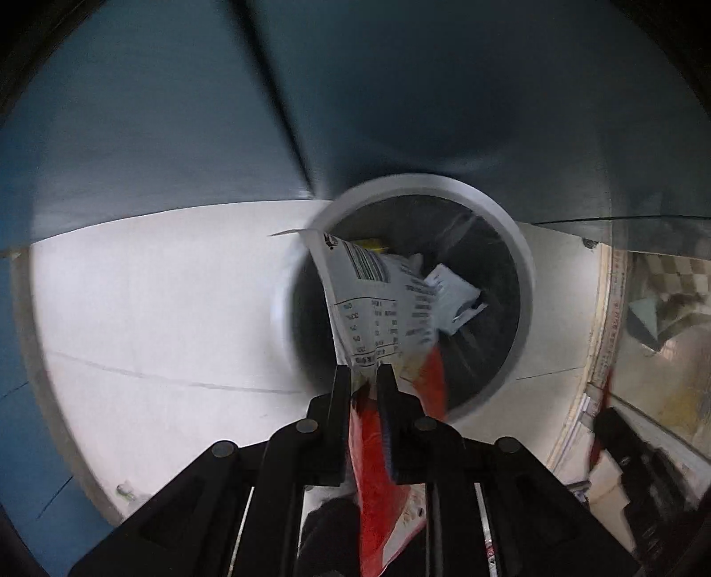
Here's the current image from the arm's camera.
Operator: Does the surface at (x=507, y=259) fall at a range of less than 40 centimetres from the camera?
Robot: Yep.
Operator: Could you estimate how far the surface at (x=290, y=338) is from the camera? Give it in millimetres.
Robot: Roughly 236 millimetres.
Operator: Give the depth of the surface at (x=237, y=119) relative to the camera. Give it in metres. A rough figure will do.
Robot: Roughly 0.11 metres.
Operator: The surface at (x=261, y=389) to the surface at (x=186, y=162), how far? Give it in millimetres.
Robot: Roughly 457 millimetres.
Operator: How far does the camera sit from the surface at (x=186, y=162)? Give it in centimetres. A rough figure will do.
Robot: Roughly 17 centimetres.
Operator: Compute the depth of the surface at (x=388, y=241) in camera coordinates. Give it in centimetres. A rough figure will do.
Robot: Roughly 36 centimetres.
